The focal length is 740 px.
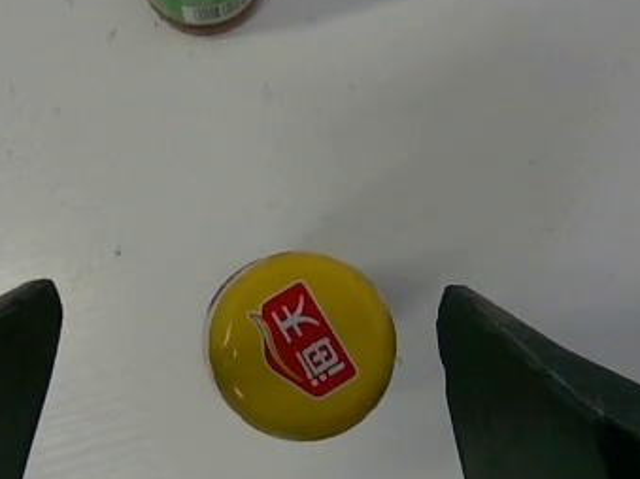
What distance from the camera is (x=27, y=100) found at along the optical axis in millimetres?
321

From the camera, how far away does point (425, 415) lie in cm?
31.7

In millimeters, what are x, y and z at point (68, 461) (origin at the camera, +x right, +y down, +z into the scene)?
(-104, 92, 304)

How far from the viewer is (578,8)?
343mm

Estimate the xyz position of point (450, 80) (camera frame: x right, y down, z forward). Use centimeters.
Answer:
(5.8, -7.2, 33.5)

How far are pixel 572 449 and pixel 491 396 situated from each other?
0.100 feet

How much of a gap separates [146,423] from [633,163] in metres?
0.240

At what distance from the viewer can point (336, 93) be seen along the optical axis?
331 millimetres

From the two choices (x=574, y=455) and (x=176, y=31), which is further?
(x=176, y=31)

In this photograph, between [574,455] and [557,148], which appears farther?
[557,148]

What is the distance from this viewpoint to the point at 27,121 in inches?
12.58

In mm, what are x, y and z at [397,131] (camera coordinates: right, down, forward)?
(34, -48, 331)

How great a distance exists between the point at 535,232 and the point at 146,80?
184mm

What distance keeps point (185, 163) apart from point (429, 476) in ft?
0.550

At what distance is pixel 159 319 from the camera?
314 mm

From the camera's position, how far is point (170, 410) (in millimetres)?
310

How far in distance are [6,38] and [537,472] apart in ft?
1.010

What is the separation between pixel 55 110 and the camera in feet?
1.053

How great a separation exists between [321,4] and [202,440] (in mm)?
199

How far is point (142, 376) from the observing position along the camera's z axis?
0.310 m

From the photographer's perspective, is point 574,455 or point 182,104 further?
point 182,104
